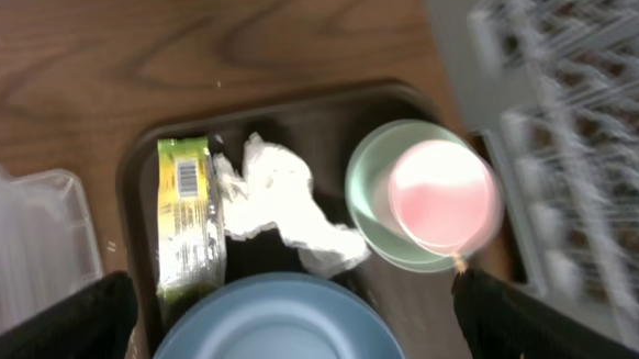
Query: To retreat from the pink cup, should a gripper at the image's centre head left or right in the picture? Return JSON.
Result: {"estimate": "left"}
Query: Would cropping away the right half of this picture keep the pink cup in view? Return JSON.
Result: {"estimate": "no"}
